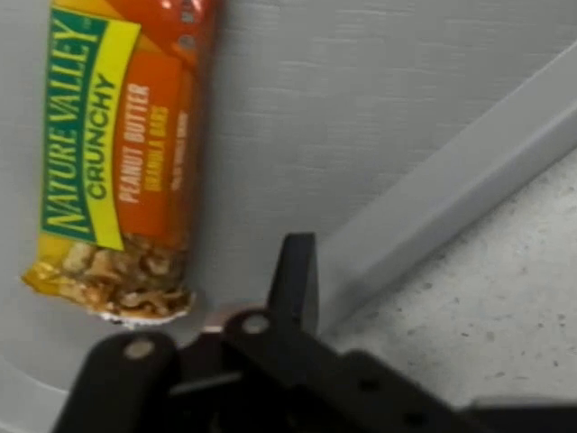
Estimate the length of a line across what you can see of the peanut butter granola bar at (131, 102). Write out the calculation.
Physical span ≈ 4.2 cm
Edges: (44, 92), (204, 111)
Span in the image = √((204 - 44)² + (111 - 92)²) = 161 px
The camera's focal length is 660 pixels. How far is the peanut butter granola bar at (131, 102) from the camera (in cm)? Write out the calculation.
Distance from the camera = focal length · physical span / span in the image = 660 · 4.2 / 161 = 17.2 cm
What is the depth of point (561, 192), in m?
0.217
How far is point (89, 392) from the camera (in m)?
0.095
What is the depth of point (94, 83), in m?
0.174
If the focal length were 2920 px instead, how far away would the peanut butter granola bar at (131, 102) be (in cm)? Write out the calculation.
Distance from the camera = focal length · physical span / span in the image = 2920 · 4.2 / 161 = 76.2 cm
